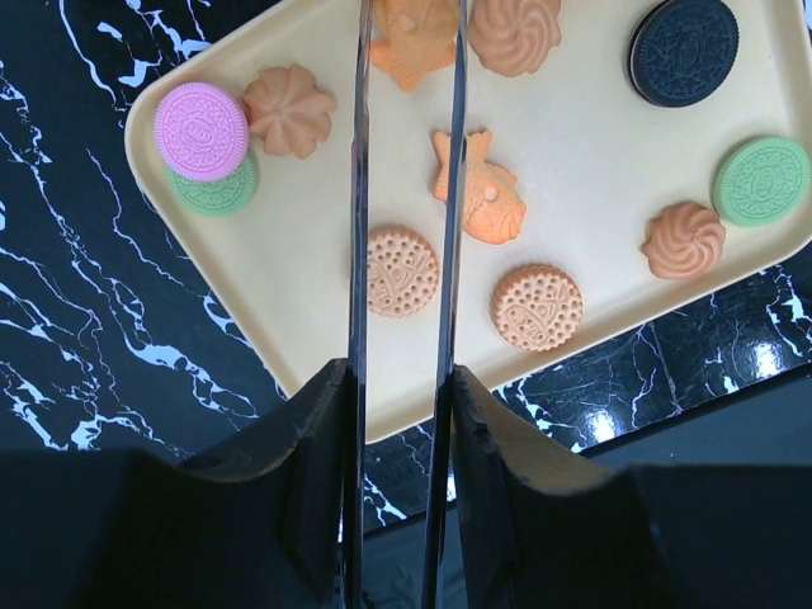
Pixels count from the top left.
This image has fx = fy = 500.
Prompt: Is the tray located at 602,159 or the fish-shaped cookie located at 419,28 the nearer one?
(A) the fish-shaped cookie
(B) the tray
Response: A

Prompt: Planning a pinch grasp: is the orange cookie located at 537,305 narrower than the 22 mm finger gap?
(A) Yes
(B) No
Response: B

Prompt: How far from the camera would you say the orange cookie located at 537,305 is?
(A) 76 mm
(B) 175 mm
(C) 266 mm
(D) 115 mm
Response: C

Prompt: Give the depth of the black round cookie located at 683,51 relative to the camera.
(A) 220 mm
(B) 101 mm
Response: A

